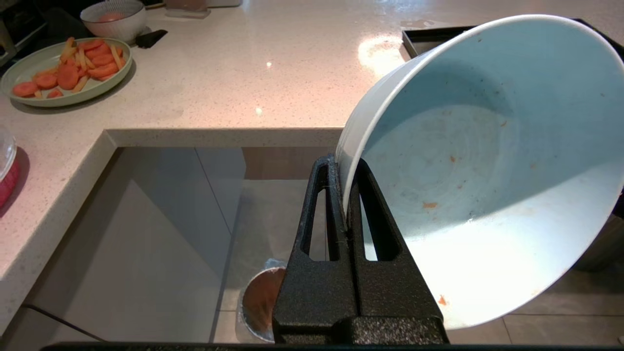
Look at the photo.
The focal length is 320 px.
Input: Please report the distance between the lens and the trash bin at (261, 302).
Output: 85.6 centimeters.
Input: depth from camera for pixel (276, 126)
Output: 44.4 centimeters.
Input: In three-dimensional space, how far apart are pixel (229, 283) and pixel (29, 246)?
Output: 82.8 centimeters.
